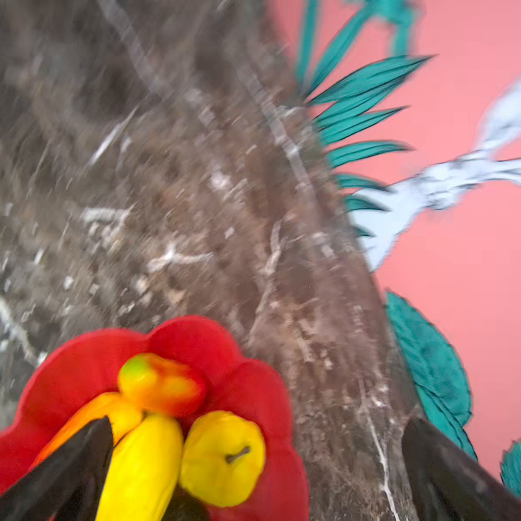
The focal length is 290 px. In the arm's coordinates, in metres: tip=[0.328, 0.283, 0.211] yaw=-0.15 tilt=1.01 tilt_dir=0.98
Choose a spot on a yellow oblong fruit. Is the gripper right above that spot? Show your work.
Yellow oblong fruit: at (144, 465)
Where the gripper would land: (141, 419)
Error right in the picture: about 0.003 m
Error up in the picture: about -0.024 m
Picture right, in the arm's axes = (cos(yaw), sin(yaw)) = (cos(-0.15), sin(-0.15)) = (0.989, -0.149)
Picture up, in the arm's axes = (-sin(yaw), cos(yaw)) = (0.149, 0.989)
Move = error right * picture right + error up * picture up = 0.003 * (0.989, -0.149) + (-0.024) * (0.149, 0.989) = (-0.001, -0.024) m
New position = tip + move = (0.328, 0.283) + (-0.001, -0.024) = (0.327, 0.259) m
Length of the move = sqrt((-0.001)^2 + (-0.024)^2) = 0.024 m
Lined up (within 0.02 m)? 0.024 >= 0.02, so no
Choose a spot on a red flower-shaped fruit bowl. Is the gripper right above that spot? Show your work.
Red flower-shaped fruit bowl: at (78, 373)
Where the gripper would land: (141, 419)
Error right in the picture: about -0.040 m
Error up in the picture: about 0.026 m
Picture right, in the arm's axes = (cos(yaw), sin(yaw)) = (cos(-0.15), sin(-0.15)) = (0.989, -0.149)
Picture up, in the arm's axes = (-sin(yaw), cos(yaw)) = (0.149, 0.989)
Move = error right * picture right + error up * picture up = -0.040 * (0.989, -0.149) + 0.026 * (0.149, 0.989) = (-0.036, 0.032) m
New position = tip + move = (0.328, 0.283) + (-0.036, 0.032) = (0.292, 0.315) m
Length of the move = sqrt((-0.036)^2 + 0.032^2) = 0.048 m
Lined up (within 0.02 m)? 0.048 >= 0.02, so no
